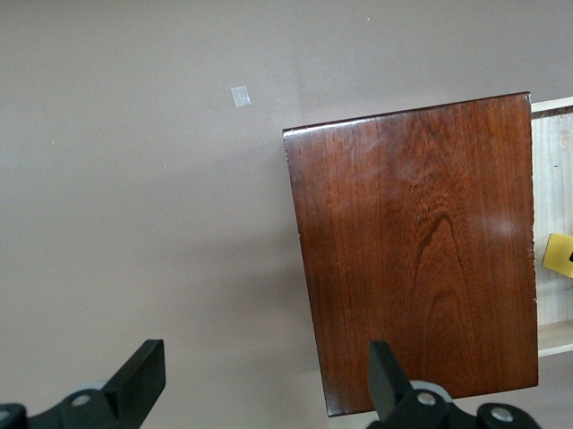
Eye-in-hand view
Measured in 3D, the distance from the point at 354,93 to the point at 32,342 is 709 millimeters.
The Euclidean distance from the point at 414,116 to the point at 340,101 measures 218 millimeters.
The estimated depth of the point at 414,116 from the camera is 354 millimeters.
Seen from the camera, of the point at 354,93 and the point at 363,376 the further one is the point at 354,93.
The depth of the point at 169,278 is 600 millimeters.
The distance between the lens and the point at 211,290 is 605 millimeters.
